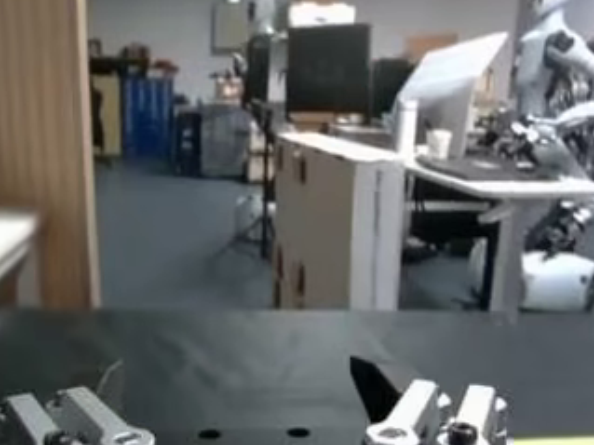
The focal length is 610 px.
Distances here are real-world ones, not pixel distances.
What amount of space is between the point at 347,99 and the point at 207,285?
1347 mm

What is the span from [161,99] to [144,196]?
1.540 metres

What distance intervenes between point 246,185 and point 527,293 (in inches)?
131.32

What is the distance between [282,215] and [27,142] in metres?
0.849

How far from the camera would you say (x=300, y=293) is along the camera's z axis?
174.1cm

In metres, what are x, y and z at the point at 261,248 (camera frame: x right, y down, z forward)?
(-0.226, 0.160, 3.771)

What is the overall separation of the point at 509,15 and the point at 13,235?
6.477 meters

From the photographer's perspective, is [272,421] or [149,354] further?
[149,354]

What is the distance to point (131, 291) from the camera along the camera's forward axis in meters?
3.025

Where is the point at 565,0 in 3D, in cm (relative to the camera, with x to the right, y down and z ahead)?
(120.0, -100.2, 294.3)

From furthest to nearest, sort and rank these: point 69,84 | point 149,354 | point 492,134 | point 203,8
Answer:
1. point 203,8
2. point 492,134
3. point 69,84
4. point 149,354

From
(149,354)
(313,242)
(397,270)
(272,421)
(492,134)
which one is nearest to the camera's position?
(272,421)

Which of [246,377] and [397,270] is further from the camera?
[397,270]

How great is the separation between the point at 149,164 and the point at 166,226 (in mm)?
2486

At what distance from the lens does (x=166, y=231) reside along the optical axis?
415.7 centimetres

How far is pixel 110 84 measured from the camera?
20.500ft

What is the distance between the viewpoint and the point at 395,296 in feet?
4.550

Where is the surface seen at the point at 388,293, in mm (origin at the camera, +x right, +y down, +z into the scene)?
(195, 155, 1379)

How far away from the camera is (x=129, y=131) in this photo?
6389mm

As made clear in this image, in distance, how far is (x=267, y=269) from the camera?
3.486 m

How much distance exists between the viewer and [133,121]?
20.866ft

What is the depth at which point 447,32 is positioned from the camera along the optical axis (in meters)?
6.473

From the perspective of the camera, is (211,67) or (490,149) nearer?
(490,149)
